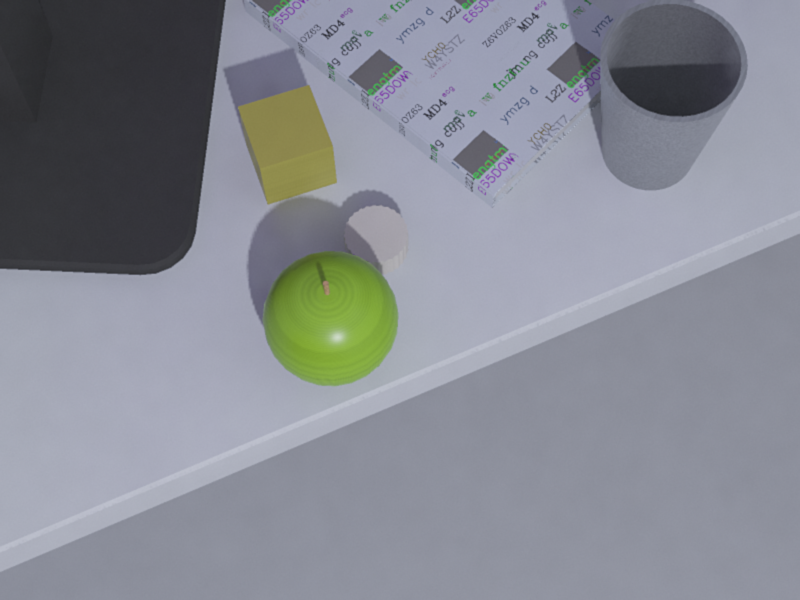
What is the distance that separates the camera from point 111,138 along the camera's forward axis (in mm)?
747

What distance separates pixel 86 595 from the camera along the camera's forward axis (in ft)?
4.349

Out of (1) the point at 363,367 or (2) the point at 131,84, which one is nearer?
(1) the point at 363,367

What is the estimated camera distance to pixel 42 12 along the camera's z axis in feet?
2.471

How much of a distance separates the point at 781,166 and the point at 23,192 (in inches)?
15.59

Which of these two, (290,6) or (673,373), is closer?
(290,6)

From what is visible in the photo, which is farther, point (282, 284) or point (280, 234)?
point (280, 234)

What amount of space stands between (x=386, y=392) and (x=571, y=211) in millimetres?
137

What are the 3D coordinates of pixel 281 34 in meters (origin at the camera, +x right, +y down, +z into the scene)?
(-0.065, -0.145, 0.777)

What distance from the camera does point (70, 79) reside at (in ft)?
2.501

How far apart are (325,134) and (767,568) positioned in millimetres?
797

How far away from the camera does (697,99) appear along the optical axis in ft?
2.387

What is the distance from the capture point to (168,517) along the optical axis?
4.446 ft

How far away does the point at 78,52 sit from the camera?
76.9 centimetres

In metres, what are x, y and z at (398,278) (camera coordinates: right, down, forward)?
(-0.001, -0.011, 0.722)

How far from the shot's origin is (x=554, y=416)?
1.392m

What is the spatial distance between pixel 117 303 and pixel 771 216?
33.9 centimetres
